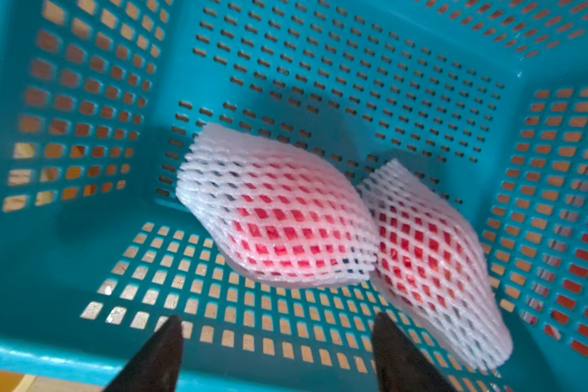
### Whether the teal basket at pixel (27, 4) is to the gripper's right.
no

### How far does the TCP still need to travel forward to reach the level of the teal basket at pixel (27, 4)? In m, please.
0.049 m

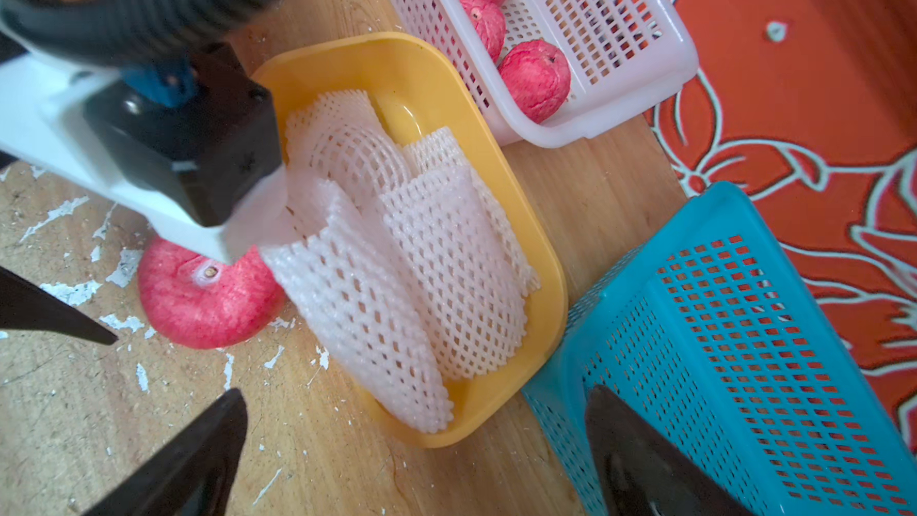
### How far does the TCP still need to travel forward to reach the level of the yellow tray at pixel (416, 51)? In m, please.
0.230 m

